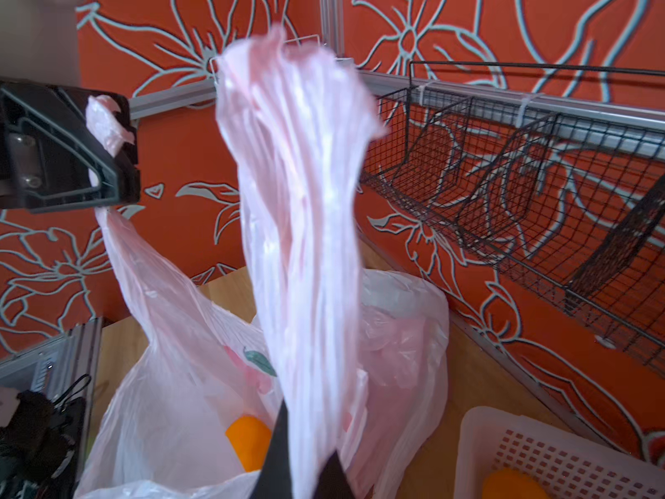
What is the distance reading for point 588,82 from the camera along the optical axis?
331 millimetres

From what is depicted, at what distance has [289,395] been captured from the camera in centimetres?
7.9

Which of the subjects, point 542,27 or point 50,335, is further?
point 50,335

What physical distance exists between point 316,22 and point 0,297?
2.947ft

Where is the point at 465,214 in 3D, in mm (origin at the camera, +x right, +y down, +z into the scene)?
(234, -60, 532)

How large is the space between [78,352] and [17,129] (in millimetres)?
687

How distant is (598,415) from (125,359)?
2.811 ft

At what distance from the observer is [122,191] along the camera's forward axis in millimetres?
141

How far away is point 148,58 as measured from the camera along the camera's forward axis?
48.4 cm

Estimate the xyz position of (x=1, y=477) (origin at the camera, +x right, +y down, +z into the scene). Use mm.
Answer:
(-479, 308, 357)

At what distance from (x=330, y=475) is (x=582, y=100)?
1.418 feet

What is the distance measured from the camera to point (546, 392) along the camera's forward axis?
523mm

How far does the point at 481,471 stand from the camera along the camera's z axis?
15.05 inches

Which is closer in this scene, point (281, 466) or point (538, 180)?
point (281, 466)

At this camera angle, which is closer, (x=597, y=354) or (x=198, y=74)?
(x=597, y=354)

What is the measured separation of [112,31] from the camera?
0.441m

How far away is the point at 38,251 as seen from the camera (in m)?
0.531

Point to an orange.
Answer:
[250, 436]
